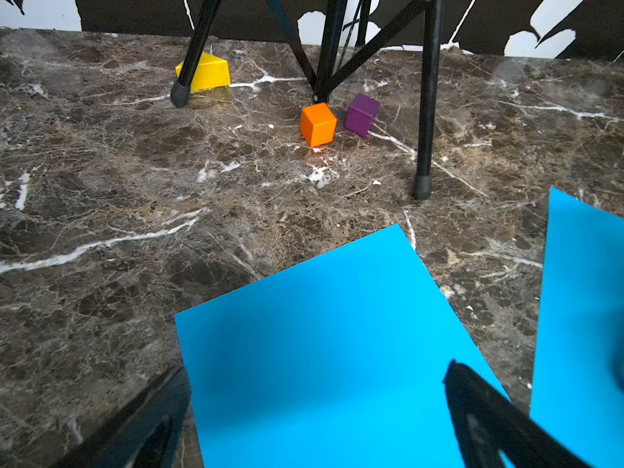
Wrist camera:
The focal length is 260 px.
- What depth does the camera see the surface at (201, 23) at?
- 24.4 cm.
- How far back from the lens is the surface at (71, 48)?
- 32.7 cm.
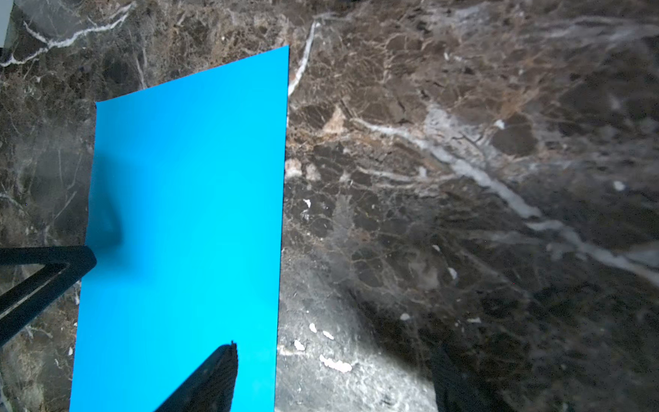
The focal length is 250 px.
- What depth does the camera see the surface at (330, 101) at?
- 14.3 cm.
- How far back from the lens is the surface at (299, 4)?
- 15.7 cm.
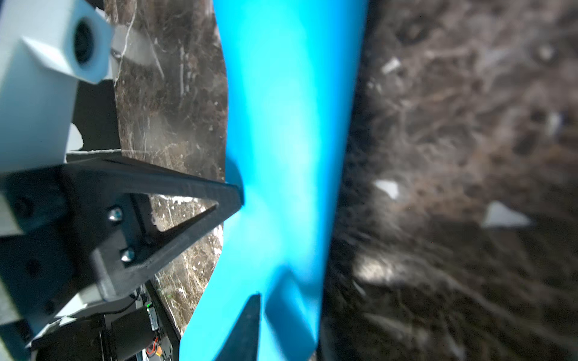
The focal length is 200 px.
- What depth does the camera see the surface at (217, 288) at?
- 15.8 cm.
- How far back from the lens is the surface at (119, 293)?
- 9.6 cm.
